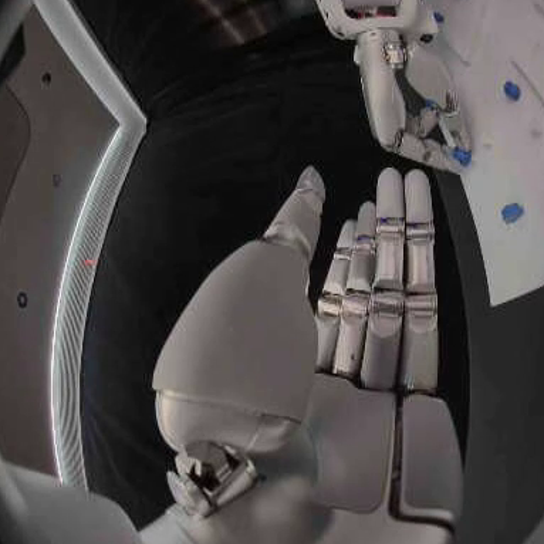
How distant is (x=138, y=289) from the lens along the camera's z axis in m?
0.810

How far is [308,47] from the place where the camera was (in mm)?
986

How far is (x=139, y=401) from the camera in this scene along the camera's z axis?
25.23 inches

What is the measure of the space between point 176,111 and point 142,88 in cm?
33.8

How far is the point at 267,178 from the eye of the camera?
2.563 feet

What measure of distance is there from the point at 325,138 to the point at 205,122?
77.4cm

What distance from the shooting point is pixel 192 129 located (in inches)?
41.88

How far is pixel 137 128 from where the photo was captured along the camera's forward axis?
1205mm

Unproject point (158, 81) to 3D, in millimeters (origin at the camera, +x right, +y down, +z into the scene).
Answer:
(-889, -1110, 1039)

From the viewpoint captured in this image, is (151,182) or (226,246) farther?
(151,182)

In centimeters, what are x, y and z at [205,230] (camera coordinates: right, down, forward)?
(-28.4, -13.7, 79.0)

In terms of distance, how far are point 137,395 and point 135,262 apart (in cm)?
51.3

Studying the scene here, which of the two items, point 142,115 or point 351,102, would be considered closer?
point 351,102

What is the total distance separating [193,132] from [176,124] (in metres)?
0.266

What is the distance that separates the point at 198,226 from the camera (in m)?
0.808

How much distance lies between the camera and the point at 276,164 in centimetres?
79.3
